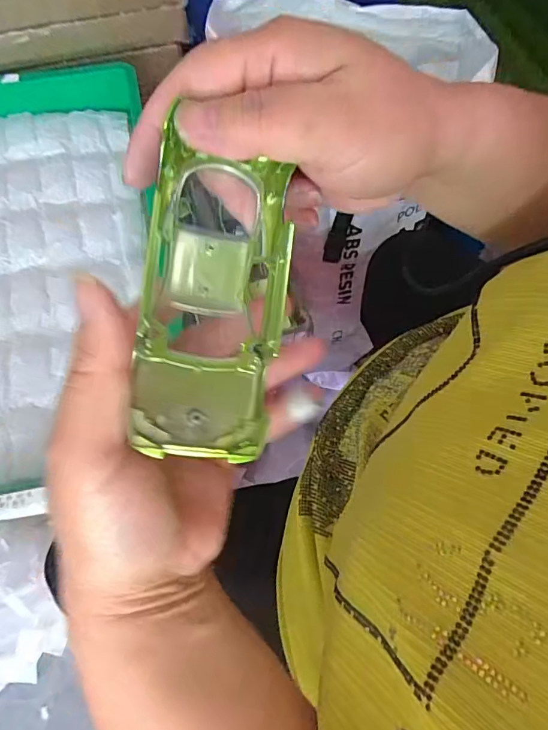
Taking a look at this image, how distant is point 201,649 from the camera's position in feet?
0.607

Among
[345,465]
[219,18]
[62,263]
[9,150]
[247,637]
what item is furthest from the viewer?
[219,18]

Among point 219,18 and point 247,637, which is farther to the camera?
point 219,18

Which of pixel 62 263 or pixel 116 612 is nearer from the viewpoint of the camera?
pixel 116 612

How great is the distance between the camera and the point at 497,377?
7.73 inches

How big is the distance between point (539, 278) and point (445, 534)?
11.6 cm

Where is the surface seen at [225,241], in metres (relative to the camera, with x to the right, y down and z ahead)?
(-0.021, -0.054, 0.210)

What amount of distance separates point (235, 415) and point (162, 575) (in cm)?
6.7

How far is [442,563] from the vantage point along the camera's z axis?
6.40 inches

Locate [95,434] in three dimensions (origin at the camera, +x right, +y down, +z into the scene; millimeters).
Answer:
(-57, 22, 153)

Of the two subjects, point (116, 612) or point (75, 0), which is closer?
point (116, 612)

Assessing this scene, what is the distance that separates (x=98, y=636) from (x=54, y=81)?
2.233 ft

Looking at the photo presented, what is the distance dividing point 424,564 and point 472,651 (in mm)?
30

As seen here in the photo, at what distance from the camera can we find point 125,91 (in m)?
0.630

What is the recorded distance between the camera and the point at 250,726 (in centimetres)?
18.9

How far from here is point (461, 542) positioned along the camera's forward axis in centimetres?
16.2

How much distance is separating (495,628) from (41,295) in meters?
0.533

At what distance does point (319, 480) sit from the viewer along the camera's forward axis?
351 mm

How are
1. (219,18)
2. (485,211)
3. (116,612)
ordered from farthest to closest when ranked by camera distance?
1. (219,18)
2. (485,211)
3. (116,612)

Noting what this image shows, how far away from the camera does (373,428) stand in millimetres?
346

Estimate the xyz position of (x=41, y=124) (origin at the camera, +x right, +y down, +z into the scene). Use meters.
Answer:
(-0.311, -0.321, 0.638)

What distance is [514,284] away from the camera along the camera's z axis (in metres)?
0.215

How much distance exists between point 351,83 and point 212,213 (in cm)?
7.4
